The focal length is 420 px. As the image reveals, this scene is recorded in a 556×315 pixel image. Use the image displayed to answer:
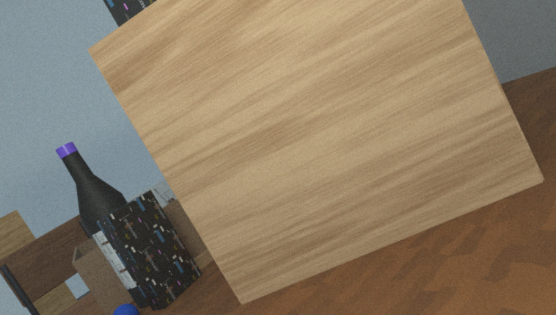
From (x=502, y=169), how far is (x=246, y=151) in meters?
0.265

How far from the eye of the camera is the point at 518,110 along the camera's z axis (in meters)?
0.652

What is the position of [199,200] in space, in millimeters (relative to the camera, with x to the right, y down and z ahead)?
(-93, 51, 488)

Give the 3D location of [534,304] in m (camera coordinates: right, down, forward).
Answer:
(0.169, 0.097, 0.274)

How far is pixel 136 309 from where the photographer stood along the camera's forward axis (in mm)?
639

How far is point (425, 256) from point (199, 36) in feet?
1.049

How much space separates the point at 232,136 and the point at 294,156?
0.072 metres

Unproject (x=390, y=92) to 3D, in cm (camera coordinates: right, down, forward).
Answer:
(11.3, -6.6, 41.9)

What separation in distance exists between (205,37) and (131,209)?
0.331 m

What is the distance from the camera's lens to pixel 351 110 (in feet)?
1.412

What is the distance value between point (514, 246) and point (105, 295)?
0.682 m

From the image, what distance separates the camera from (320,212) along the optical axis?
1.521 feet

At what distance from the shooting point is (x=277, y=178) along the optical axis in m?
0.463

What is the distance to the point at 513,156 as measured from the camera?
0.412 metres

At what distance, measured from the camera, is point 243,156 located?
0.464 m

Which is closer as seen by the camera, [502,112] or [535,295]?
[535,295]

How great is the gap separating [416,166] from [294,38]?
0.182 metres

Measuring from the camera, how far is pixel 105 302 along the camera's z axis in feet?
2.480

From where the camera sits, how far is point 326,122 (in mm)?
438
